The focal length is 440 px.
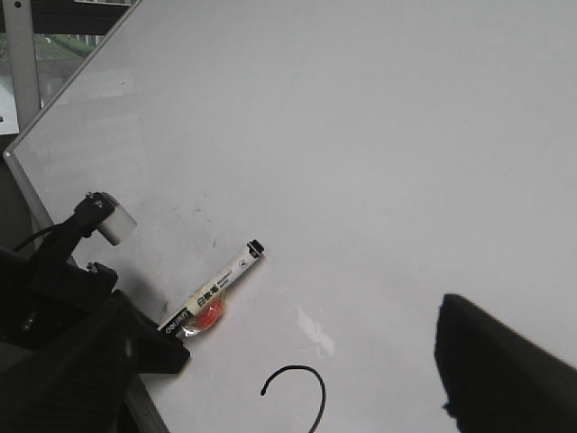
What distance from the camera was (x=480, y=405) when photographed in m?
0.084

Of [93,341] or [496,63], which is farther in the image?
[496,63]

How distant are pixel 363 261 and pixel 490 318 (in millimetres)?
245

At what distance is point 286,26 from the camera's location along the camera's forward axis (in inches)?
20.82

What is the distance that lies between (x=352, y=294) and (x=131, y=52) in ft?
1.921

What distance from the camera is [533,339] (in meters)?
0.263

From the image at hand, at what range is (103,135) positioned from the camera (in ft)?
2.102

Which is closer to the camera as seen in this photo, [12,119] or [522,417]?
[522,417]

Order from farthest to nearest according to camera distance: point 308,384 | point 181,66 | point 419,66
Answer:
1. point 181,66
2. point 419,66
3. point 308,384

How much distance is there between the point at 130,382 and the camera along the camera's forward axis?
9.4 cm

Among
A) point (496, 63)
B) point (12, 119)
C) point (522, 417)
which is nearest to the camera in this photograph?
point (522, 417)

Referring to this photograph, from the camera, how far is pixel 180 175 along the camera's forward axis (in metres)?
0.507

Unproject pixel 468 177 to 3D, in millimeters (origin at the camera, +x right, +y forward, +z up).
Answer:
(131, 329, 22)

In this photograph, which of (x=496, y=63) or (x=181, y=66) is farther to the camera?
(x=181, y=66)

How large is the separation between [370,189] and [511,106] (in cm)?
12.1

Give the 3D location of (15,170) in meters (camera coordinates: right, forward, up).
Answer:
(-0.457, 0.737, 0.061)

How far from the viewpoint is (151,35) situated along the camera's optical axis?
2.327ft

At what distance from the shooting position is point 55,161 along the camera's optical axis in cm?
68.1

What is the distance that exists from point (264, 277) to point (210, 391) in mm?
99

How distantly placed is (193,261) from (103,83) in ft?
1.432

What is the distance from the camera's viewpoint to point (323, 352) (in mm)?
324

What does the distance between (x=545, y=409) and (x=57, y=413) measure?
73 mm

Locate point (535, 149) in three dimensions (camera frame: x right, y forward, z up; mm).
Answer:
(171, 313, 41)
